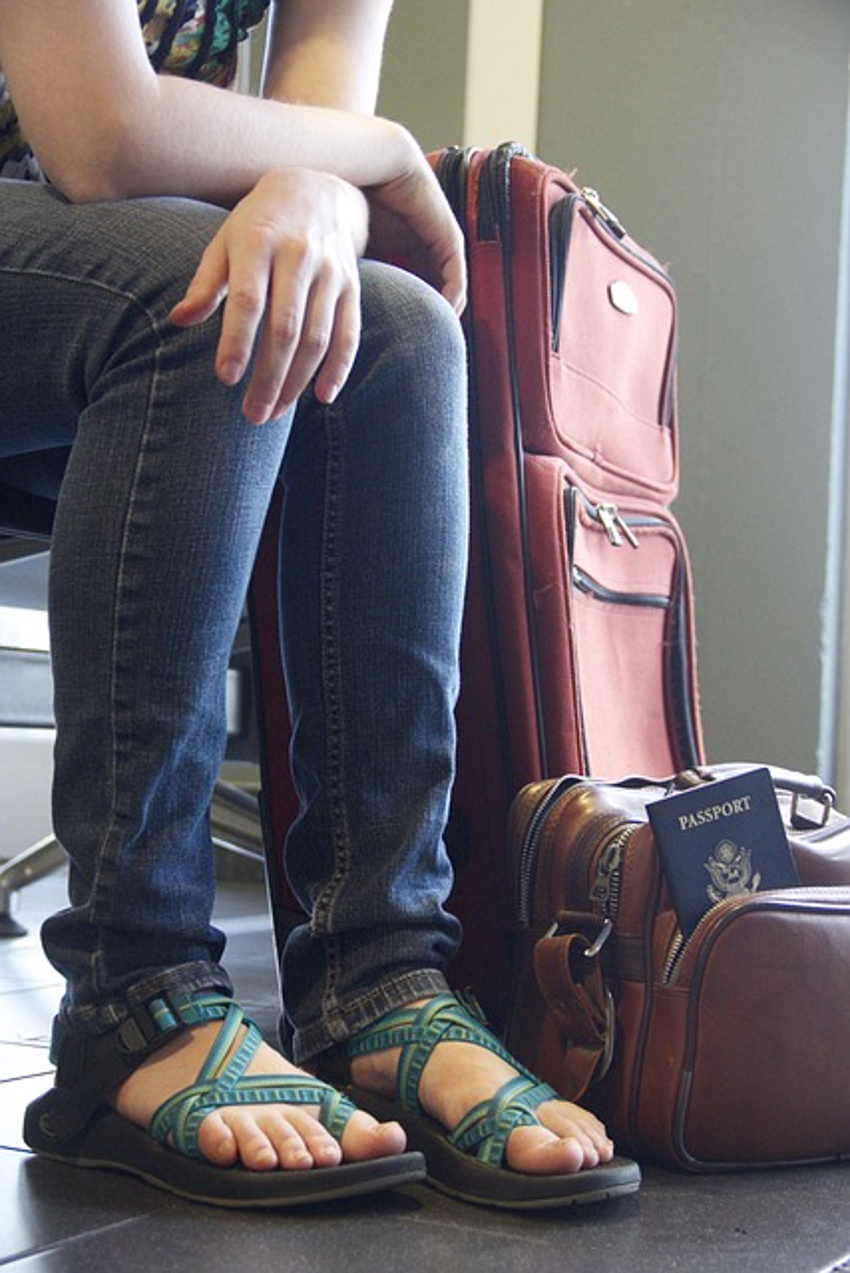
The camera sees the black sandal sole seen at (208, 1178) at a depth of 1.29 m.
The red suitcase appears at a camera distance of 1.72 m.
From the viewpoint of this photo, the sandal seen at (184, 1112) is 1.31 m away.
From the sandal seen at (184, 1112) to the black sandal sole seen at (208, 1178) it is 0.04 m.
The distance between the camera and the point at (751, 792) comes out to 1.54 m.
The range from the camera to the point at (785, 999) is 1.47 m.
